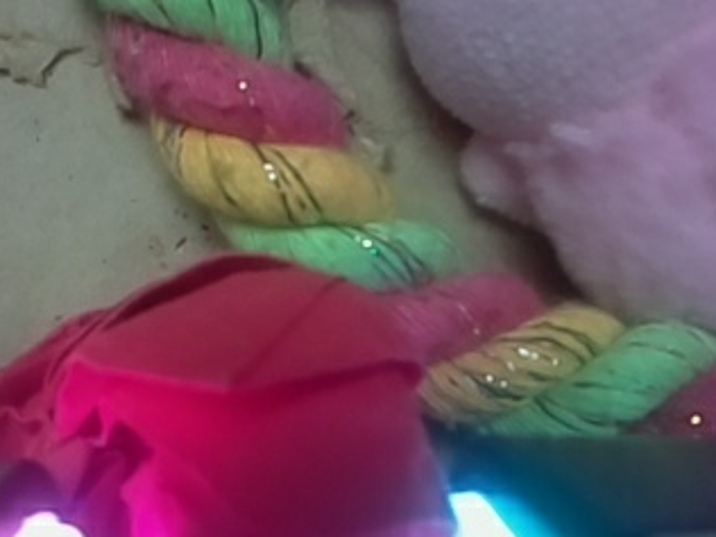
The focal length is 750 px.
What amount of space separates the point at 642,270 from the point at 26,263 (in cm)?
6.4

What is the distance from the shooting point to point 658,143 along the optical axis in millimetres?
71

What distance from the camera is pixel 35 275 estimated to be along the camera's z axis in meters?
0.079

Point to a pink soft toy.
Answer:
(667,78)

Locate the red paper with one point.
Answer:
[234, 397]

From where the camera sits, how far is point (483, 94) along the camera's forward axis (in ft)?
0.252

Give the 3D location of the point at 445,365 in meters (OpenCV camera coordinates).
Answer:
(0.009, 0.010, 0.078)

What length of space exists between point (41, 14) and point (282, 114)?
0.108ft

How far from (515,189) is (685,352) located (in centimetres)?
2.4

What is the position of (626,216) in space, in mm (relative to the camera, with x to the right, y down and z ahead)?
(25, -5, 75)

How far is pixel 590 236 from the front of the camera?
78mm

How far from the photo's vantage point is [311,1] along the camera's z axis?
0.086m

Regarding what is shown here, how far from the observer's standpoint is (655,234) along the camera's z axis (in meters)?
0.074

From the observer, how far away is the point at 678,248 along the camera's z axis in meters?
0.074

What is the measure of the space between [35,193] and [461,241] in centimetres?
5.1

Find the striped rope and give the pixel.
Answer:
(216, 78)

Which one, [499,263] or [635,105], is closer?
[635,105]

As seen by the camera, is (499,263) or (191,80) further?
(499,263)

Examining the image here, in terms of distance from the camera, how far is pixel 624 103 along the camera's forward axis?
0.232ft
